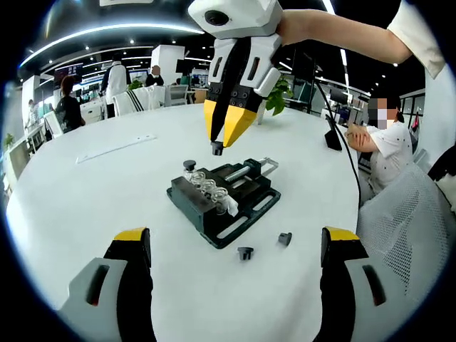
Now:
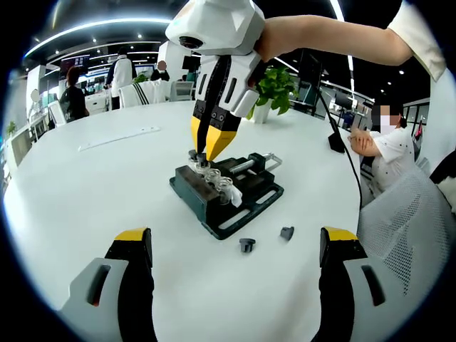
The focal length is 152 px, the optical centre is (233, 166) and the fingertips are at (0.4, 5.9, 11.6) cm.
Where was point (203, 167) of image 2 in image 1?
[198, 178]
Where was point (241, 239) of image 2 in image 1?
[239, 247]
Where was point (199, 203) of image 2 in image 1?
[195, 215]
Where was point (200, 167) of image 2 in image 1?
[195, 178]
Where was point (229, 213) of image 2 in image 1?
[226, 222]
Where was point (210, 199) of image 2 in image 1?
[206, 210]
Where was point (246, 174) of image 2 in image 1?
[243, 180]
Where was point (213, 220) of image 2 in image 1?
[211, 230]
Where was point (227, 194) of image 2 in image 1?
[223, 204]
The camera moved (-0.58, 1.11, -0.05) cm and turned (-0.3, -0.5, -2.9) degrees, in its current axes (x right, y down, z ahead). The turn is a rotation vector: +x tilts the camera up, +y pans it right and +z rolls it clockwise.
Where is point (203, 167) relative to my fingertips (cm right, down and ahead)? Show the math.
Match in image 1: (198, 178)
Lens distortion: small
Without the rotation = (198, 178) rotated by (0.3, 0.5, 2.9) degrees = (199, 175)
Disparity in y = 175 - 167 = 8 px, too small to triangulate
Estimated depth ≈ 20.1 cm
Right of the camera = (x - centre x) × depth / focal length = (203 - 233) × 20.1 / 152 = -4.0 cm
Down from the camera = (y - centre y) × depth / focal length = (167 - 166) × 20.1 / 152 = 0.1 cm
From the fingertips = (right, down, depth) - fingertips = (-4.0, 0.1, 20.1) - (0.4, 5.9, 11.6) = (-4.4, -5.8, 8.5) cm
Between the fingers? no
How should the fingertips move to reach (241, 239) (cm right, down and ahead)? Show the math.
Match in image 1: (239, 247)
Lens distortion: small
Without the rotation = (239, 247) rotated by (0.3, 0.5, 2.9) degrees = (236, 246)
Disparity in y = 246 - 239 = 7 px, too small to triangulate
Estimated depth ≈ 15.8 cm
Right of the camera ≈ 0.9 cm
Down from the camera ≈ 8.2 cm
From the fingertips = (right, down, depth) - fingertips = (0.9, 8.2, 15.8) - (0.4, 5.9, 11.6) = (0.5, 2.3, 4.2) cm
Between the fingers? no
